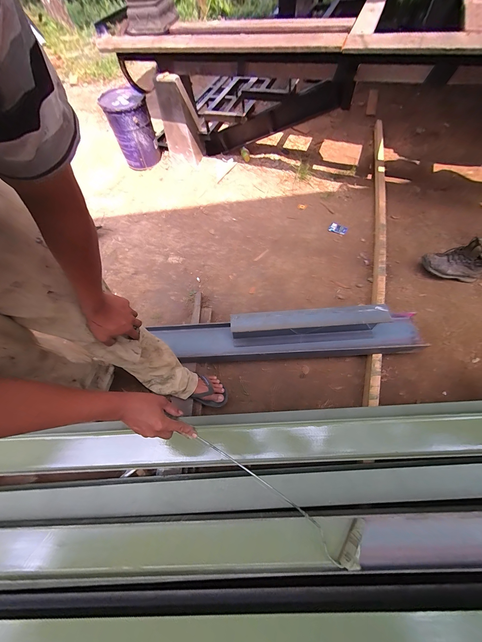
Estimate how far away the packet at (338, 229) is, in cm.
139.4
